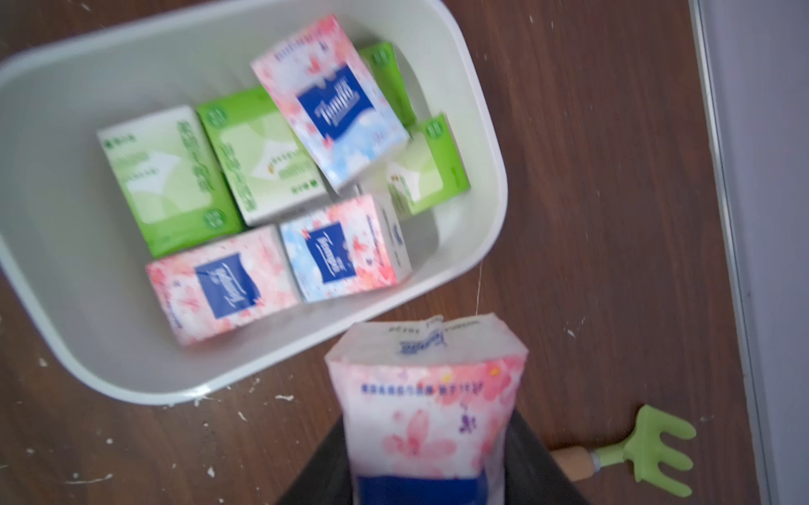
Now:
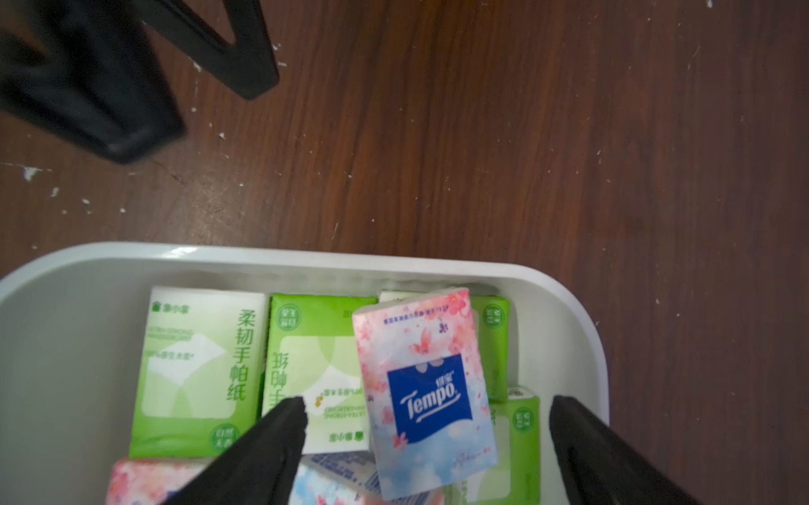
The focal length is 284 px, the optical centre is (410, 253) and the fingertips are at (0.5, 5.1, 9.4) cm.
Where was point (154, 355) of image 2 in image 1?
[129, 180]
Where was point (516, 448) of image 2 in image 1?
[436, 151]
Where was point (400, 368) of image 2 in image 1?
[303, 88]
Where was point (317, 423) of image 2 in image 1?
[278, 185]
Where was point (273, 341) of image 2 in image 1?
[214, 139]
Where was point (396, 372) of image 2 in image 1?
[302, 93]
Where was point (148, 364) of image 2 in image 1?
[128, 187]
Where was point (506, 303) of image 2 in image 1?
[387, 44]
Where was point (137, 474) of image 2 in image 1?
[166, 265]
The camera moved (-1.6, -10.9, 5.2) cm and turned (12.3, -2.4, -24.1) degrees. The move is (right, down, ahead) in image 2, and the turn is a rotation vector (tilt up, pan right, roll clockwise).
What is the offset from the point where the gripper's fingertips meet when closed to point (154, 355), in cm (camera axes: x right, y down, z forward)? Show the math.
In image 1: (129, 180)
Lens distortion: small
With the camera's turn undone = (129, 180) rotated by (-12.3, 2.4, 24.1) degrees = (205, 148)
Shift in y = 148 - 355 = -207 px
Pixels from centre = 148 - 253 = -105 px
Depth = (focal length × move down - pixels from centre × move ahead) / shift = (284 × (-10.9) - (-105) × 5.2) / (-207) = (-3095.6 - (-546)) / (-207) = -2549.6 / (-207) = 12.3 cm
Right of the camera ≈ -11.2 cm
Down from the camera ≈ 4.1 cm
Offset = (right, down, depth) - fingertips = (-11.2, 4.1, 12.3) - (0.5, 5.1, 9.4) = (-11.7, -1.0, 2.9) cm
Would closing now pinch that exact spot? no
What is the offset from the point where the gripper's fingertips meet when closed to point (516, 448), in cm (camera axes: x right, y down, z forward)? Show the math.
In image 1: (436, 151)
Lens distortion: small, but non-square pixels can throw off triangulation
Estimated depth ≈ 15.0 cm
Right of the camera ≈ 5.6 cm
Down from the camera ≈ 9.6 cm
Offset = (right, down, depth) - fingertips = (5.6, 9.6, 15.0) - (0.5, 5.1, 9.4) = (5.1, 4.5, 5.6) cm
Would closing now pinch that exact spot? no
